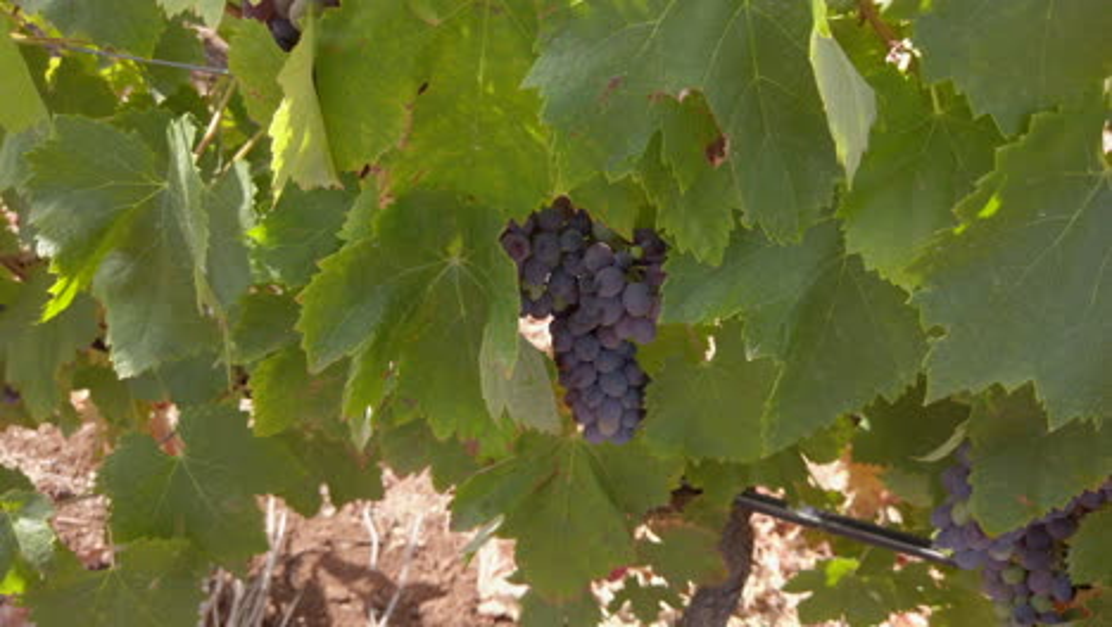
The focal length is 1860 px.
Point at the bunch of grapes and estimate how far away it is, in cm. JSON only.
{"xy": [592, 309], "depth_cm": 109.6}
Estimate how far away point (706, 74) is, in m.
0.916
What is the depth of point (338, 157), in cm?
97.2
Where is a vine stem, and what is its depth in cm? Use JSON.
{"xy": [112, 55], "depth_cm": 123.4}
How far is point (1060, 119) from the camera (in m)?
0.901
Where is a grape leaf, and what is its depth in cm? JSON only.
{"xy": [804, 324], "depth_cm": 102.7}
